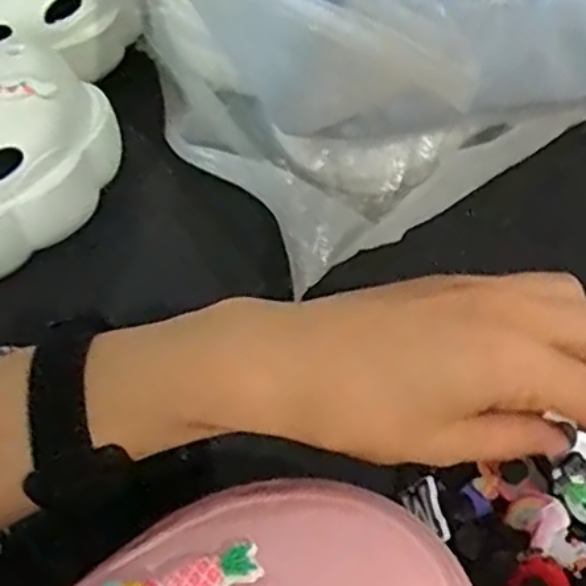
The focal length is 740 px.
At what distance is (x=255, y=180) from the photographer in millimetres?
389

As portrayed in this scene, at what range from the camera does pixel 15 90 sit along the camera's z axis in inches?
14.33

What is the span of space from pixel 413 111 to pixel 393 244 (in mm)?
86

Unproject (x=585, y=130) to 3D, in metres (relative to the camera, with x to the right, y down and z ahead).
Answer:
(0.170, -0.095, 0.418)

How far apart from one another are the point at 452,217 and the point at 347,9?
16.1 cm

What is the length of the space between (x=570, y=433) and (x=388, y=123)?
15.2 centimetres

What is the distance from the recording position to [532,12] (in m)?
0.283

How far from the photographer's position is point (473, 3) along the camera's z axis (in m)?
0.267

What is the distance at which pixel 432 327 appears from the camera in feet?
0.789

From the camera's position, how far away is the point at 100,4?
0.430 meters

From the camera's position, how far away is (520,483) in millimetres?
306

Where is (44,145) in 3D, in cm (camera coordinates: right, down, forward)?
(-12.5, -7.5, 37.0)

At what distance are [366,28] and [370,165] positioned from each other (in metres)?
0.121

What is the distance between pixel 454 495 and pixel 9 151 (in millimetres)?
263

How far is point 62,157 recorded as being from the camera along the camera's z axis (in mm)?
378

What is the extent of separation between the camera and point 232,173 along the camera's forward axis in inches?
15.87

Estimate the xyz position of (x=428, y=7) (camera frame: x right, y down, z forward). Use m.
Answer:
(0.049, -0.103, 0.258)
